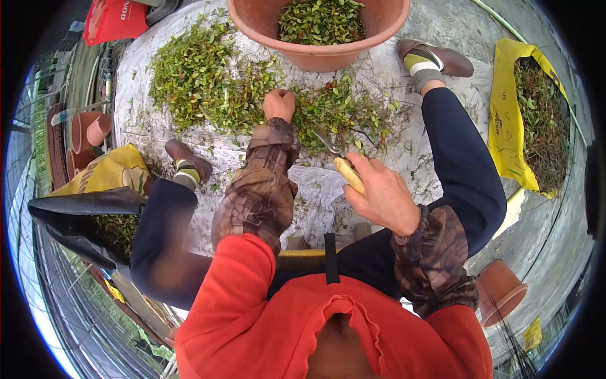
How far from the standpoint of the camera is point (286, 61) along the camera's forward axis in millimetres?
433

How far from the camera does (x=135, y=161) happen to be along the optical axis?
0.593m

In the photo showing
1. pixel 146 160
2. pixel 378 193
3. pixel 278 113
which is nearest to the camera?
pixel 378 193

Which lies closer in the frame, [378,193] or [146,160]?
[378,193]

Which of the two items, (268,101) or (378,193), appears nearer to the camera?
(378,193)

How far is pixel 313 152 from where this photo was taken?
20.13 inches

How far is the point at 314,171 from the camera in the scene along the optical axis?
53.6 cm

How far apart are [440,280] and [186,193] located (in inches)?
24.38

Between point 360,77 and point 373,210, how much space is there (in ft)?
1.212

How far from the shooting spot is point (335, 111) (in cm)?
45.3

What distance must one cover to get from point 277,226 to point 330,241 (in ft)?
0.481

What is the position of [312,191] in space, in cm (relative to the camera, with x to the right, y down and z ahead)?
(2.3, 0.2, 56.8)

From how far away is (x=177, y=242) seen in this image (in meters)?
0.365

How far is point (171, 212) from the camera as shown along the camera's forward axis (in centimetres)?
41.5

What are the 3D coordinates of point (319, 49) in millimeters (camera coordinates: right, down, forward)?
(21, -189, 210)

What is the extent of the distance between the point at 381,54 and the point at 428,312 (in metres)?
0.585

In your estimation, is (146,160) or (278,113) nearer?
(278,113)

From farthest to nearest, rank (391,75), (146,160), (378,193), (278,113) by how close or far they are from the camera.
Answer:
(146,160) > (391,75) > (278,113) > (378,193)

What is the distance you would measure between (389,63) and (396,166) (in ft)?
0.952

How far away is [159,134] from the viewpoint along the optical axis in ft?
1.939

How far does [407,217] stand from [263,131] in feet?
0.911

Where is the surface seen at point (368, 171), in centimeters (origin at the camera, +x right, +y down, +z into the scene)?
(8.5, -2.4, 24.7)

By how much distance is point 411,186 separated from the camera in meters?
0.509
